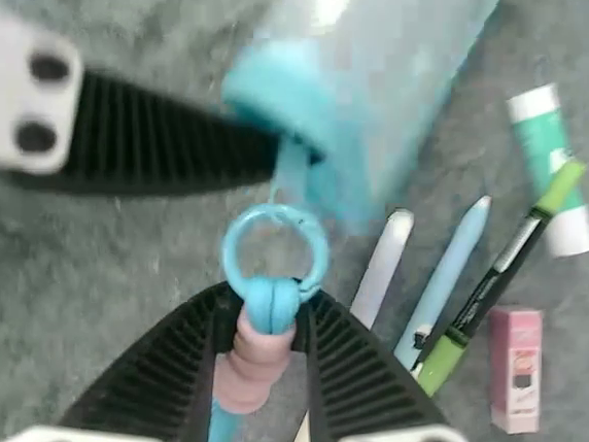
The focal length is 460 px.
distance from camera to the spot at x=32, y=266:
20.3cm.
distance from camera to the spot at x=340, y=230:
22.0cm.
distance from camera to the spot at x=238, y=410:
13.7cm.
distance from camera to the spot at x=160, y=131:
10.1cm.
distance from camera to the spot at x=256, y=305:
11.6cm.
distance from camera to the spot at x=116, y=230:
20.7cm.
